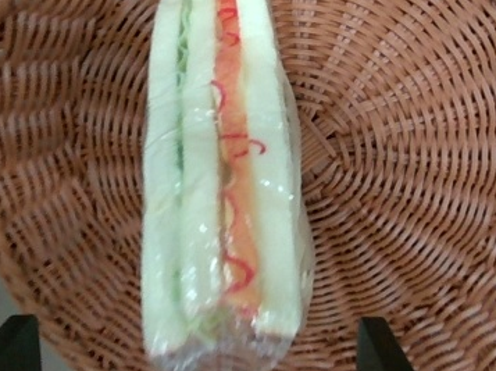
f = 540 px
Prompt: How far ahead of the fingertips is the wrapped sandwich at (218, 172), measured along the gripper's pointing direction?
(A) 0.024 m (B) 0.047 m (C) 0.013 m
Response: (A) 0.024 m

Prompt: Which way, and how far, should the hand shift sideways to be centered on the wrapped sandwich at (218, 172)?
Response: 0.004 m right

